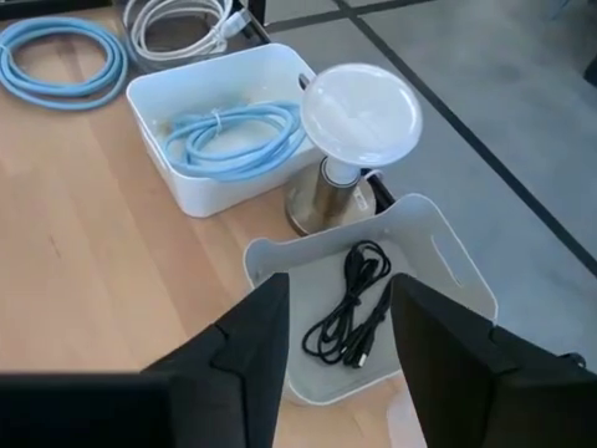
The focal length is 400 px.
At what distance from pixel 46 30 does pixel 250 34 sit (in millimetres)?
256

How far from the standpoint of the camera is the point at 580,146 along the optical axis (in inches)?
76.67

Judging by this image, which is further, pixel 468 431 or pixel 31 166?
pixel 31 166

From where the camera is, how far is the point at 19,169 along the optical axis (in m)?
0.417

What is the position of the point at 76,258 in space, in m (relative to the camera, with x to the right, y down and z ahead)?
(-0.208, 0.032, 0.381)

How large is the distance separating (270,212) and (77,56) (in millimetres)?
324

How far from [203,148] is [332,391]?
29.1cm

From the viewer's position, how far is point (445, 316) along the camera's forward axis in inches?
3.11

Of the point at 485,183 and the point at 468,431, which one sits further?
the point at 485,183

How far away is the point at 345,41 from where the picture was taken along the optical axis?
2027 mm

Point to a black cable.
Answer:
[352,305]

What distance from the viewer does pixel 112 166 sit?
440 millimetres

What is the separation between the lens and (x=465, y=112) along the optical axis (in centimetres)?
191.9

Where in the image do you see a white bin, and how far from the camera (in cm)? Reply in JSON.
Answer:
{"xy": [439, 250], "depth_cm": 38.9}

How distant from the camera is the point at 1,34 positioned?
0.478 metres

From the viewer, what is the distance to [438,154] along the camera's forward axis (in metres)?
1.739

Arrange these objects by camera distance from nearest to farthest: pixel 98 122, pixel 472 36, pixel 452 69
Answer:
1. pixel 98 122
2. pixel 452 69
3. pixel 472 36

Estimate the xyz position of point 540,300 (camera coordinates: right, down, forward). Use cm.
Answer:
(89.2, 28.2, 146.5)

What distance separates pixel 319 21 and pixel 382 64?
0.407 metres
